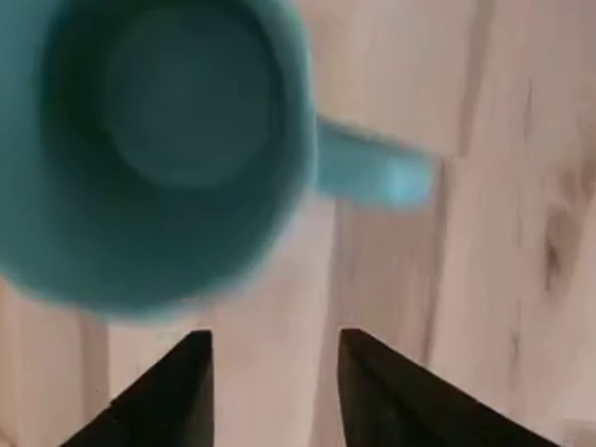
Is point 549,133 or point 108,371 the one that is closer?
point 549,133

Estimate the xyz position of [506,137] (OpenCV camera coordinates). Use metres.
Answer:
(0.071, -0.029, 0.216)

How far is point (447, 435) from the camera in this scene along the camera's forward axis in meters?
0.07

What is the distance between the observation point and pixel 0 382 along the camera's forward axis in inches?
9.54

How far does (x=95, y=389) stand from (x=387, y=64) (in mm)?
175

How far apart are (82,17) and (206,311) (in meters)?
0.12

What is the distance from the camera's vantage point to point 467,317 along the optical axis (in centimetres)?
23.3

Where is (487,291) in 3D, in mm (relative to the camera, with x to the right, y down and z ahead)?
(70, 26, 230)

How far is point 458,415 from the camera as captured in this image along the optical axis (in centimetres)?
7.4

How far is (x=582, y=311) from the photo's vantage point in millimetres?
232

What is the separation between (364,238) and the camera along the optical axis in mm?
225

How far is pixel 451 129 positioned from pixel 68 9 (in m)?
0.13

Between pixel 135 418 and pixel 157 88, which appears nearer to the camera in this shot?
pixel 135 418

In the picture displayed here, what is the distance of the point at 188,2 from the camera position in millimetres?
198

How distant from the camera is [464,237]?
22.5 cm

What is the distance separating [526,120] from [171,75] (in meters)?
0.12

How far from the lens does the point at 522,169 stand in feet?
0.72

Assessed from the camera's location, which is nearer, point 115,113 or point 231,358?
point 115,113

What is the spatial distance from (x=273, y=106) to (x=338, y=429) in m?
0.14

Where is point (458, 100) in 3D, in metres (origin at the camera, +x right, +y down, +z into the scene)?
(0.054, -0.042, 0.213)

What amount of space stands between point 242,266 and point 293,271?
10.3 centimetres

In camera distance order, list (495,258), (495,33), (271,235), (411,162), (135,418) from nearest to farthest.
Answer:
(135,418), (271,235), (411,162), (495,33), (495,258)

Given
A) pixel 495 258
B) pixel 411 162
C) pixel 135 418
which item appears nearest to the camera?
pixel 135 418
